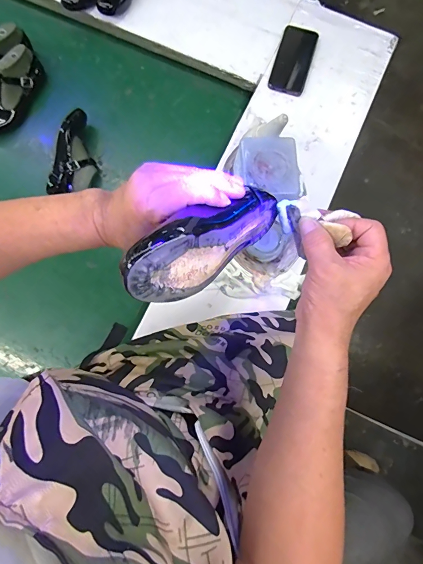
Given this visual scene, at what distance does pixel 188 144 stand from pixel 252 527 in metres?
0.732

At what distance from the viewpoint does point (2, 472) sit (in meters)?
0.188

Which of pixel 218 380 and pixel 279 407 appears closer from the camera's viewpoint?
pixel 279 407

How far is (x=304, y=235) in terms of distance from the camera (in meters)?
0.348

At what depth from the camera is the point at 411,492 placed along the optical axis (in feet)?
3.417

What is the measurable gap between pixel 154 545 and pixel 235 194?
11.40 inches

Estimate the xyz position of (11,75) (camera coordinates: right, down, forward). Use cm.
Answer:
(-43.3, -44.8, 77.0)

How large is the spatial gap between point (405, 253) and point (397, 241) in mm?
69

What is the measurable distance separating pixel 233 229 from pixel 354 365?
4.230 ft

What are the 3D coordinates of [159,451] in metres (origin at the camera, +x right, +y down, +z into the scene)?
(-0.047, 0.152, 0.317)

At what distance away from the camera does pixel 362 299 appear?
1.059 ft

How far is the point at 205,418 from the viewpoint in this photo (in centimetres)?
45.1

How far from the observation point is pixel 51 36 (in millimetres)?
856

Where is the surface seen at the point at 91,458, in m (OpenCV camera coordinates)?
(-0.081, 0.119, 0.240)

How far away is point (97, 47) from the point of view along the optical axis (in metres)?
0.854

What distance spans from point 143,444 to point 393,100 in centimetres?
195.4

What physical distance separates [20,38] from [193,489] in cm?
97.3

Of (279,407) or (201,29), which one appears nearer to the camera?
(279,407)

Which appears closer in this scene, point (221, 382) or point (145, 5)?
point (221, 382)

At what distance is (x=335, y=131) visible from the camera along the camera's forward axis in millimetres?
769

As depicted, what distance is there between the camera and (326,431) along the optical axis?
1.065 feet

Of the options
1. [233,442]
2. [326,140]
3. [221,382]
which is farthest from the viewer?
[326,140]

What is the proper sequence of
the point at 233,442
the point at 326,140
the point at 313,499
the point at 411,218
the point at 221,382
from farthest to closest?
the point at 411,218 → the point at 326,140 → the point at 221,382 → the point at 233,442 → the point at 313,499
